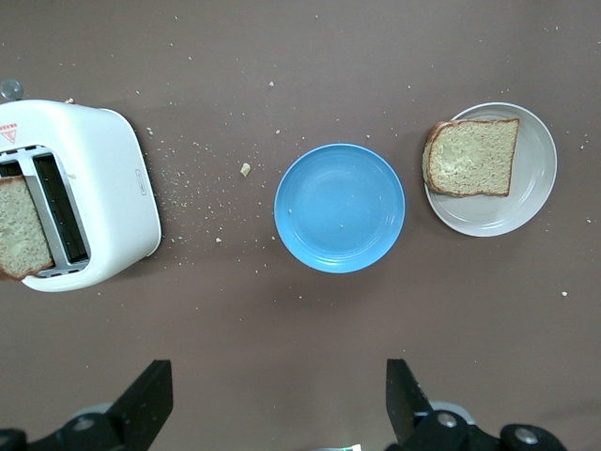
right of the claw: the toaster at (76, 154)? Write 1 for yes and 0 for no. 0
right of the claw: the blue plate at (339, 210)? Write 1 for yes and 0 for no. 1
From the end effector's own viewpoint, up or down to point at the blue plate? up
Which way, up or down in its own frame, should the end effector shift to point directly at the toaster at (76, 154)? up
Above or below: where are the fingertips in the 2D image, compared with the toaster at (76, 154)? below
